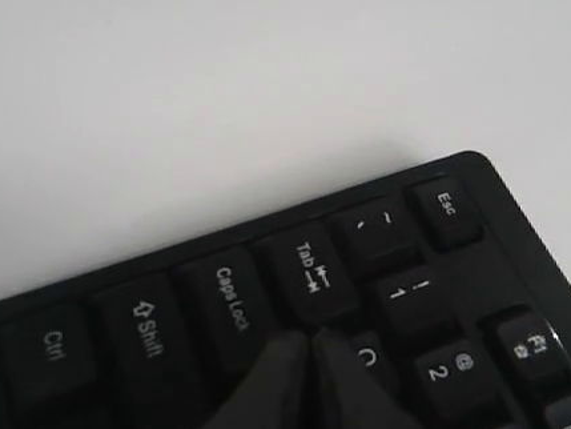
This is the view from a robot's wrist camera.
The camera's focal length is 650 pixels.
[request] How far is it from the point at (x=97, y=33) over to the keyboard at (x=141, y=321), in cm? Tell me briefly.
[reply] Around 10.2 cm.
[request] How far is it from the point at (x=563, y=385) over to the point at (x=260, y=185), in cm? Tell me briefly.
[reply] Around 8.9 cm.
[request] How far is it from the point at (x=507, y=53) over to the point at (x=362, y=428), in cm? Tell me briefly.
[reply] Around 16.3 cm.
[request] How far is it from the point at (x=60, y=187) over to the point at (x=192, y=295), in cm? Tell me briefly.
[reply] Around 5.5 cm.
